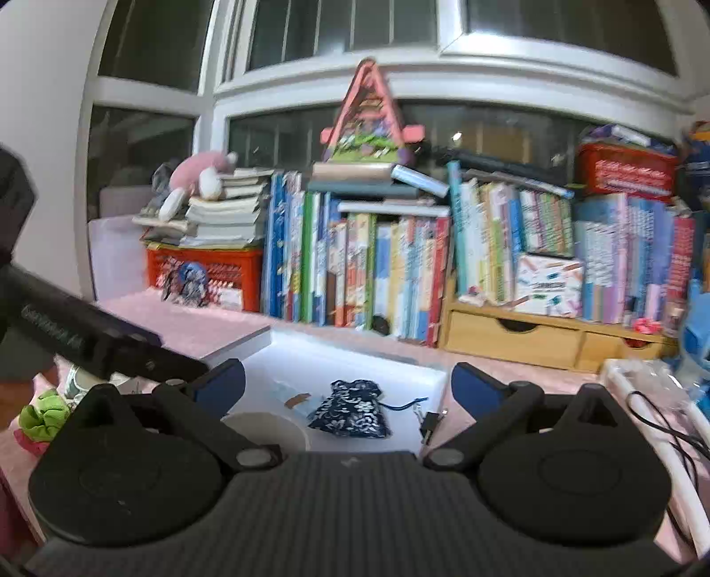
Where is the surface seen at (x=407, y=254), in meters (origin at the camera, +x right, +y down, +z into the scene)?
(0.100, -0.054, 0.588)

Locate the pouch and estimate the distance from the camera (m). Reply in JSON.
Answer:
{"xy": [350, 408], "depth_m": 0.330}

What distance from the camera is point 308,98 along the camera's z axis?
2.477ft

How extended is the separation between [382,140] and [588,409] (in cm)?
63.0

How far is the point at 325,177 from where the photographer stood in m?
0.61

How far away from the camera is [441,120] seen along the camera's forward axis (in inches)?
27.00

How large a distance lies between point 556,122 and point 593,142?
0.24 metres

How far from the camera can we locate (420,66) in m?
0.62

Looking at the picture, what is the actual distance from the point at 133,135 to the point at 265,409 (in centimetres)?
77.3

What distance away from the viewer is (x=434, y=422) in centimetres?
31.0

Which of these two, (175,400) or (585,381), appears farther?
(585,381)

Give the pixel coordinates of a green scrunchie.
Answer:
[41, 416]

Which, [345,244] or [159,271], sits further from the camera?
[159,271]

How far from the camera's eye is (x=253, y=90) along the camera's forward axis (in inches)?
31.75

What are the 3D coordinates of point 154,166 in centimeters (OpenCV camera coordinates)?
(-54.3, -32.3, 75.3)

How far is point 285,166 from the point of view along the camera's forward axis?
36.90 inches

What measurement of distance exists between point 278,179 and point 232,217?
12.1 centimetres

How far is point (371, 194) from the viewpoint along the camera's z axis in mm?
580

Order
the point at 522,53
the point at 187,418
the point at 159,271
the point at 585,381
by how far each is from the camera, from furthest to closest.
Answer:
1. the point at 159,271
2. the point at 522,53
3. the point at 585,381
4. the point at 187,418
